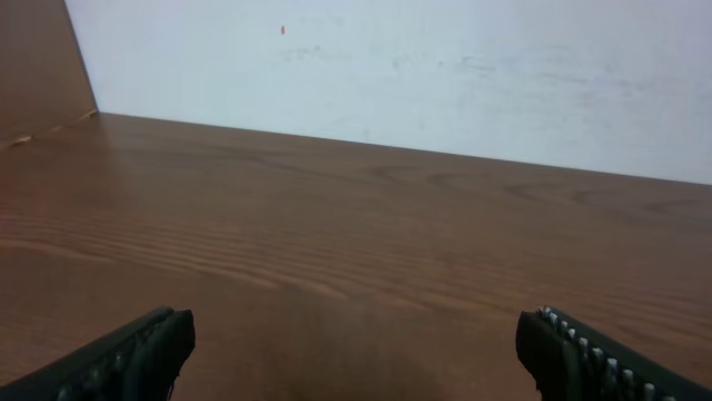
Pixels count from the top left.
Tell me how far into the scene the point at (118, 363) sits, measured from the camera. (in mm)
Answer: It's 70 mm away.
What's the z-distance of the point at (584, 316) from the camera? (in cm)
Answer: The camera is 32.2 cm from the point at (584, 316).
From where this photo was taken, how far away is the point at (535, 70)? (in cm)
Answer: I'd estimate 52.5 cm.
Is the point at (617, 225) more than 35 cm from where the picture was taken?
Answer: yes
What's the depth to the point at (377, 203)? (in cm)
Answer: 45.7 cm.
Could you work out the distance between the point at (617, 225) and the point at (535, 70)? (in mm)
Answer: Approximately 243 mm.
